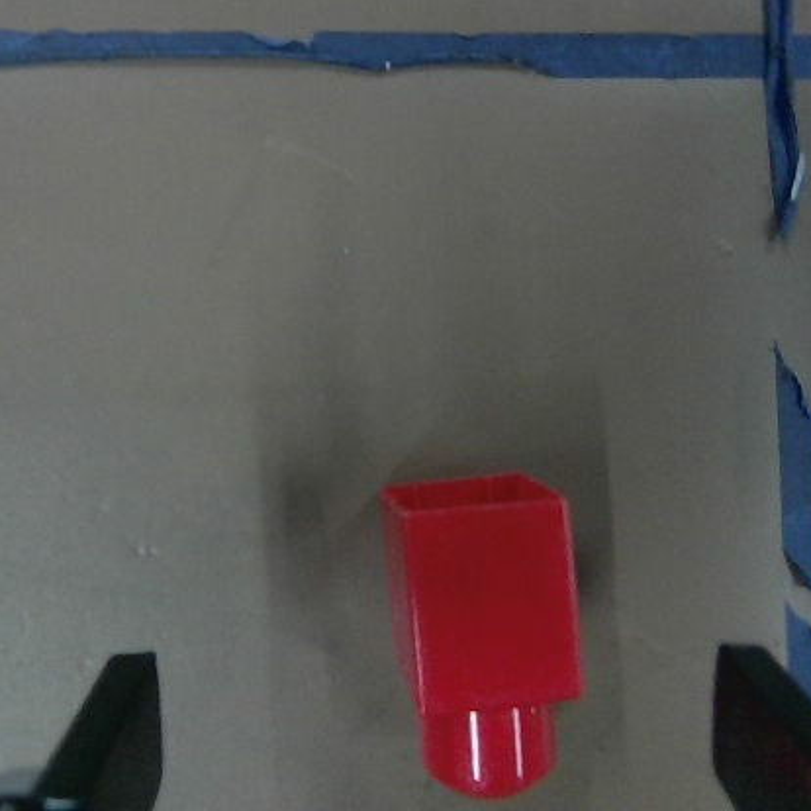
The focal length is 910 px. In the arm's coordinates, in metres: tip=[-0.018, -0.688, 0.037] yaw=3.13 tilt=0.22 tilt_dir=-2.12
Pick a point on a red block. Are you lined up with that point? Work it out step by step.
Red block: pixel (480, 547)
Where the gripper would land: (430, 666)
Gap right in the image ≈ 0.009 m
Gap up in the image ≈ 0.021 m
Image right, in the arm's axes = (cos(yaw), sin(yaw)) = (cos(3.13), sin(3.13)) = (-1.000, 0.012)
Image up, in the arm's axes = (-sin(yaw), cos(yaw)) = (-0.012, -1.000)
Move = gap right · image right + gap up · image up = 0.009 · (-1.000, 0.012) + 0.021 · (-0.012, -1.000) = (-0.009, -0.021) m
Goal = tip + move = (-0.018, -0.688) + (-0.009, -0.021) = (-0.027, -0.709) m
Length of the move = √((-0.009)² + (-0.021)²) = 0.023 m
Lined up (within 0.02 m)? 0.023 ≥ 0.02, so no
